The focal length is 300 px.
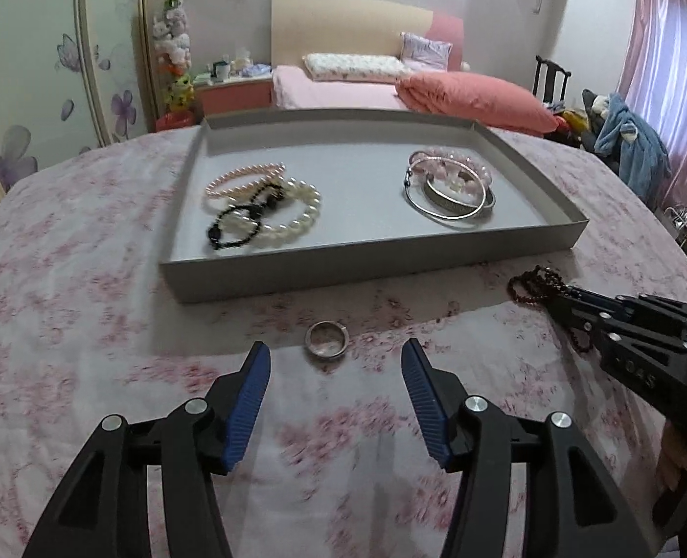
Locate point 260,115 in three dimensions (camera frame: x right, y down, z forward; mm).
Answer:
(-85, -168, 270)

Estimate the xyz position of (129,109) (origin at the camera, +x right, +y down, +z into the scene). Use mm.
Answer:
(-1248, -984, 1228)

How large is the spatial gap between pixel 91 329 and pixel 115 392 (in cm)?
4.9

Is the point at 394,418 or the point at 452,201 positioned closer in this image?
the point at 394,418

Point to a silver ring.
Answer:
[326,339]

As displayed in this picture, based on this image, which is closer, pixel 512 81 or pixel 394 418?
pixel 394 418

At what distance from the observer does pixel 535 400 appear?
13.6 cm

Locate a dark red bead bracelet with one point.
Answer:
(533, 286)

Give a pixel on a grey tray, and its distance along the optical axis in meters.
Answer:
[377, 273], 0.176 meters

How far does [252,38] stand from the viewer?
4.910ft

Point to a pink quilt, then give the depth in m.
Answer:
[474, 95], 1.016 m

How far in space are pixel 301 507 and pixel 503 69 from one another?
3166 mm

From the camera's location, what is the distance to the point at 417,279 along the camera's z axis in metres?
0.185

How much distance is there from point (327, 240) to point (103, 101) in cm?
158.1

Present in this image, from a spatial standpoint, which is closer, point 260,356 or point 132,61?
point 260,356

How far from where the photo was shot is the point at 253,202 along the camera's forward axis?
206mm

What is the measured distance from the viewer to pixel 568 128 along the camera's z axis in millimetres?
1612

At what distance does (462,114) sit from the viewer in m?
1.042

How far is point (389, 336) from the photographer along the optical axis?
158mm

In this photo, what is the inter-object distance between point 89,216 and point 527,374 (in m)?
0.362

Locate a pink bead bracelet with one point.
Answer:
(450, 185)

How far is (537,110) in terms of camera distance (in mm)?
1051
